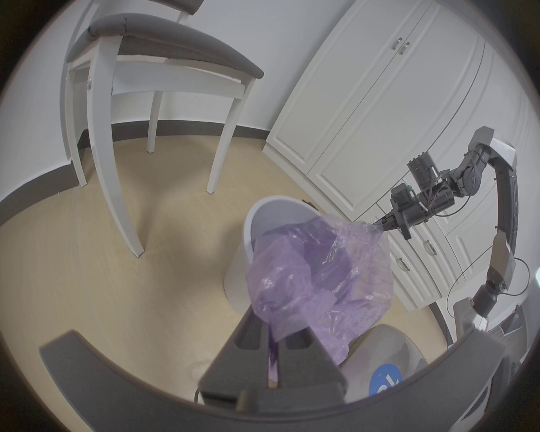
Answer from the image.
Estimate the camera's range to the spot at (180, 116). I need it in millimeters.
620
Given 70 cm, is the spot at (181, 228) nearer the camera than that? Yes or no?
yes
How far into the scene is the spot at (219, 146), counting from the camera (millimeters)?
413
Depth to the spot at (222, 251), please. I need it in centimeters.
41.7
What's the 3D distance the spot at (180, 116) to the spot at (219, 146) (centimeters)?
50.9
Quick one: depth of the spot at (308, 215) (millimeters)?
326
